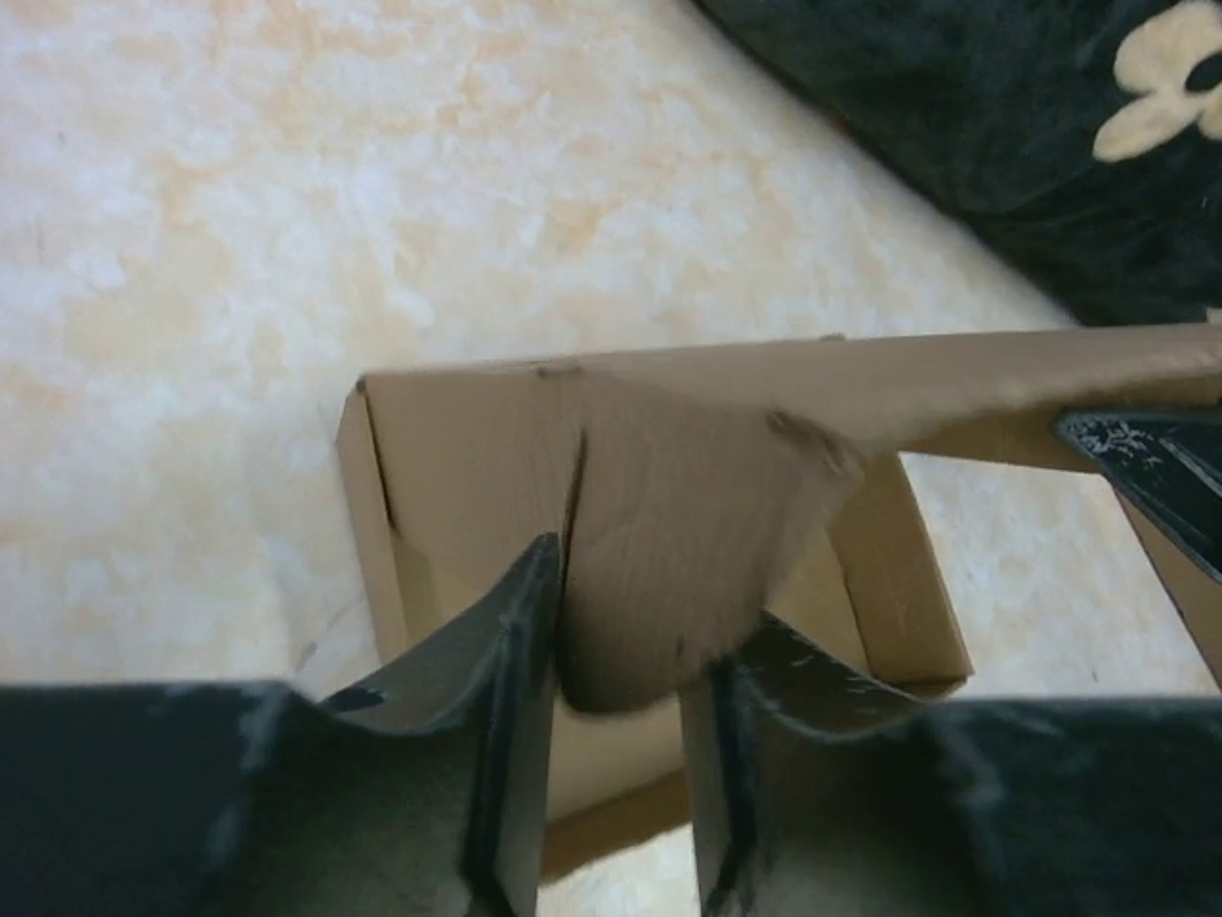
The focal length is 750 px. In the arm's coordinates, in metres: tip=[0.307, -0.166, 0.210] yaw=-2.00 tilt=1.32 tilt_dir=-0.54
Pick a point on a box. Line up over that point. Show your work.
Box: at (718, 486)
Where the gripper would land: (625, 555)
Gap right in the picture: about -0.007 m, ignoring height (the point only appears right of the landing spot because of the viewpoint)
Gap up in the picture: about -0.004 m
Picture right, in the arm's axes = (cos(yaw), sin(yaw)) = (cos(-2.00), sin(-2.00)) = (-0.416, -0.909)
Picture up, in the arm's axes = (-sin(yaw), cos(yaw)) = (0.909, -0.416)
Move = gap right * picture right + gap up * picture up = -0.007 * (-0.416, -0.909) + (-0.004) * (0.909, -0.416) = (-0.001, 0.008) m
Target = tip + move = (0.307, -0.166) + (-0.001, 0.008) = (0.306, -0.158) m
Length of the move = sqrt((-0.001)^2 + 0.008^2) = 0.008 m
Lined up already (within 0.02 m)? 0.008 < 0.02, so yes
